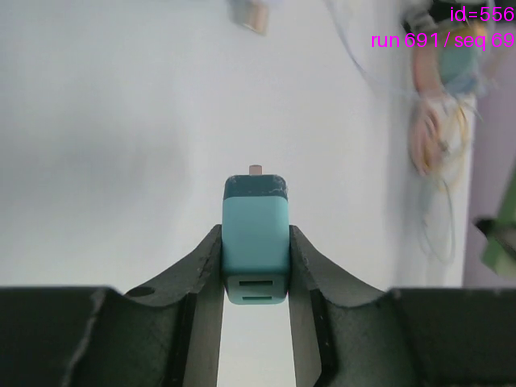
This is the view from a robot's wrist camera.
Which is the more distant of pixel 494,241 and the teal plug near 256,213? pixel 494,241
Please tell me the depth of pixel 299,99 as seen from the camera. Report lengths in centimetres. 29.8
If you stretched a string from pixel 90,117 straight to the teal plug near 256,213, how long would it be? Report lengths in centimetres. 12.5
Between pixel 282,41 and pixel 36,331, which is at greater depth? pixel 282,41
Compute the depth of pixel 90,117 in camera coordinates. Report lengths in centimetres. 18.3
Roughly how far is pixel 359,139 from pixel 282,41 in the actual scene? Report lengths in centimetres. 15.0
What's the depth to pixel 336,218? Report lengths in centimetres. 34.8
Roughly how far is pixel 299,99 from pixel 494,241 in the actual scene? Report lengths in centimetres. 28.3
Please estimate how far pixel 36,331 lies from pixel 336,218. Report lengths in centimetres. 33.4
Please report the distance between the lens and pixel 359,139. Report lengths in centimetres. 36.9
